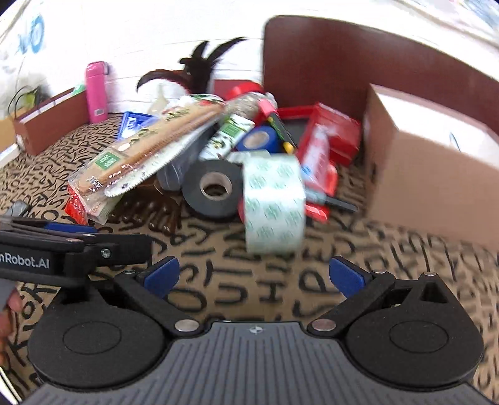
(1) Suppose the pale tape roll at <274, 193> were placed in the black tape roll at <212, 187>'s spot. Would it appear larger in the camera image than it does now?
1) yes
2) no
Solution: 2) no
(2) A robot reported the pale tape roll at <274, 193> as the more distant object compared with the black tape roll at <212, 187>. Was that report accurate?
1) yes
2) no
Solution: 2) no
